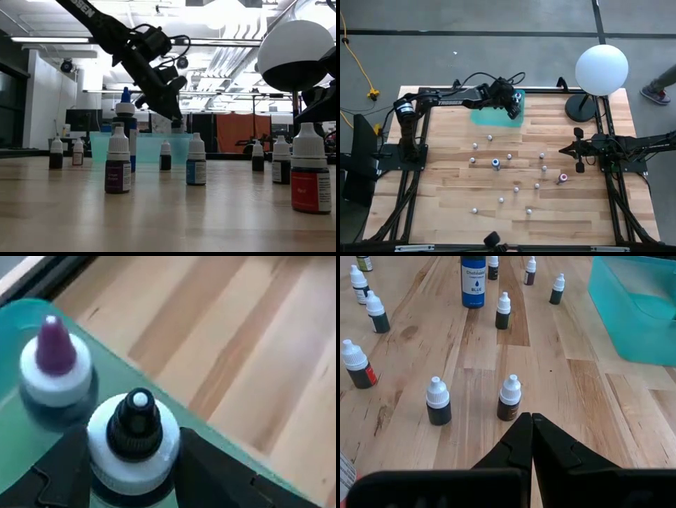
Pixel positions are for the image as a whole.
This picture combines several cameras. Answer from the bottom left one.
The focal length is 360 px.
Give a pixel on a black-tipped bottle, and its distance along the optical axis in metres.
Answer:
(134, 439), 0.086 metres

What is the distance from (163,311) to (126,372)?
62 mm

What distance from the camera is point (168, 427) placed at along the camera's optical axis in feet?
0.323

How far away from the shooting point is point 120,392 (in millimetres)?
233

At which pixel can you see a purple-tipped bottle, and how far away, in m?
[52,366], 0.127 m

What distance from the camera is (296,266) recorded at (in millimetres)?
321

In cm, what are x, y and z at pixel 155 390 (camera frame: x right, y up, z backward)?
(-0.9, -0.6, -24.2)

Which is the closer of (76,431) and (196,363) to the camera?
(76,431)

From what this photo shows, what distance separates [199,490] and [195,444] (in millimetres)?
15

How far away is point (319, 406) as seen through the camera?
0.264 m

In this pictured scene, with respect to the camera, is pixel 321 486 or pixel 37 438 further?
pixel 321 486

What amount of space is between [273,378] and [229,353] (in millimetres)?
35

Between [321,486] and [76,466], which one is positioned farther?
[321,486]

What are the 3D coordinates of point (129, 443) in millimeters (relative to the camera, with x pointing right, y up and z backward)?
(-10, -15, -88)

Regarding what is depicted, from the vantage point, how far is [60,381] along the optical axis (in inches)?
5.10

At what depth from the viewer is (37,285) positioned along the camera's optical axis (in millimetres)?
240

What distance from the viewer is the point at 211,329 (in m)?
0.275

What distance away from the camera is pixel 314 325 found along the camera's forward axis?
29.6 cm

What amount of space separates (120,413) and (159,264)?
0.232 meters
